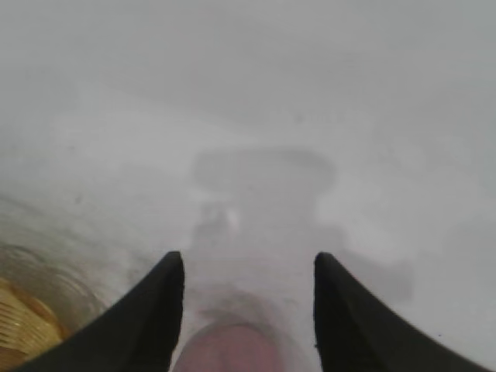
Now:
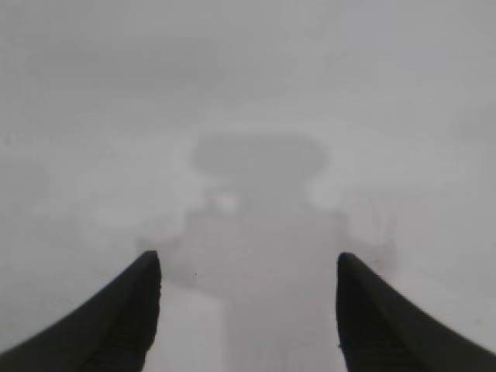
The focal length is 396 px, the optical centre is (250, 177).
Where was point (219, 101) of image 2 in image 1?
out of view
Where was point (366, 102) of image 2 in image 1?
out of view
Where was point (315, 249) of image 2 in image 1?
out of view
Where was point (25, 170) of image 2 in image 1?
[299, 124]
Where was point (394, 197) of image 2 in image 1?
out of view
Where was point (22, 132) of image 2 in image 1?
[312, 84]
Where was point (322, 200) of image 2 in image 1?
out of view
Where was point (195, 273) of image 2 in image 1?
[434, 306]
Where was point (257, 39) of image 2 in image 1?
out of view
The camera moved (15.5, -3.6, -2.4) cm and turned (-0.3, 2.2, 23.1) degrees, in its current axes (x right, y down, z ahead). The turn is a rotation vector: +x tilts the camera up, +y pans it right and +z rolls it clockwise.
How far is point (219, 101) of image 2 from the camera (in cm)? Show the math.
Match in image 1: out of view, so can't triangulate
Estimated depth ≈ 26.7 cm
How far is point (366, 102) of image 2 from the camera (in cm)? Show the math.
Match in image 1: out of view, so can't triangulate
Estimated depth ≈ 26.5 cm
